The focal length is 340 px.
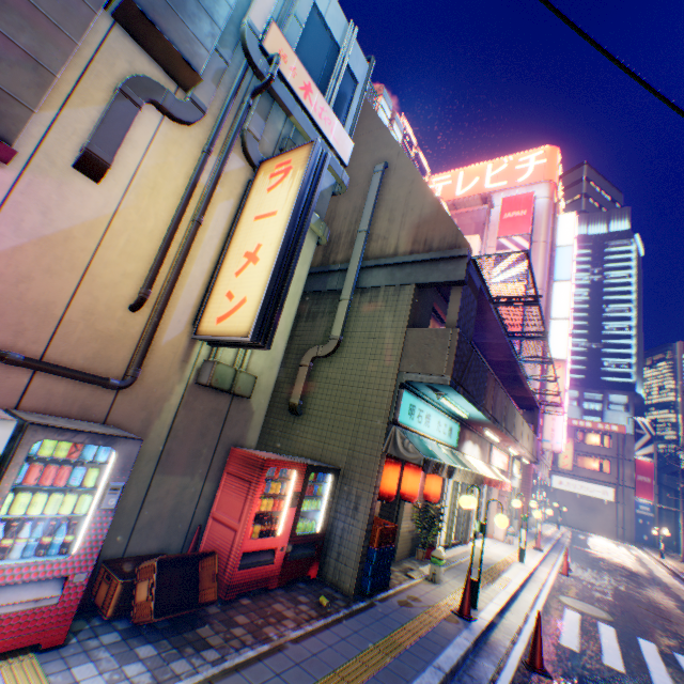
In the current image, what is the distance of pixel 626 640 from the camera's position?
820 centimetres

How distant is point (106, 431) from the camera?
389 centimetres

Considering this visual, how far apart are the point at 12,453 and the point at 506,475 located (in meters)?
19.0

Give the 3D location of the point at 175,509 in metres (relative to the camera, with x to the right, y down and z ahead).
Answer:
(-2.60, 2.62, 5.36)

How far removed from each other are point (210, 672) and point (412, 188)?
1014 centimetres

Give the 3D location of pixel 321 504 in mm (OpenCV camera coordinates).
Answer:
(-428, 3349, 7027)

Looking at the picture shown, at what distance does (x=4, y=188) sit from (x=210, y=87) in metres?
3.35

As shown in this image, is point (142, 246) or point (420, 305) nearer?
point (142, 246)

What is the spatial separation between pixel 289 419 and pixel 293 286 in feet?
11.4

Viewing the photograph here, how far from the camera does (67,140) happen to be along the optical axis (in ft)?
13.5

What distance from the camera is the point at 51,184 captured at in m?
4.02

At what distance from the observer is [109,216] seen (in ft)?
14.8

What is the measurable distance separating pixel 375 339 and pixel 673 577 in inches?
1046

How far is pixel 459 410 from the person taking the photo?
8898 mm

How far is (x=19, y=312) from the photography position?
3.83m

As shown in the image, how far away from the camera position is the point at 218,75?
5562mm

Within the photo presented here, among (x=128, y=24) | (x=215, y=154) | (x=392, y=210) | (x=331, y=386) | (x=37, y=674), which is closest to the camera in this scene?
(x=37, y=674)

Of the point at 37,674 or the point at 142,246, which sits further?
the point at 142,246

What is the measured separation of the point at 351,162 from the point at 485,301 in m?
6.29

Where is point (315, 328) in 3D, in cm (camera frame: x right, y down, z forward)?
(-72, -37, 938)

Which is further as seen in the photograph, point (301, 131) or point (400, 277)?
point (400, 277)

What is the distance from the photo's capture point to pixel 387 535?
718cm

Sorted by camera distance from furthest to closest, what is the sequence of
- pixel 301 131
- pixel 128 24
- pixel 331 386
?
pixel 331 386, pixel 301 131, pixel 128 24
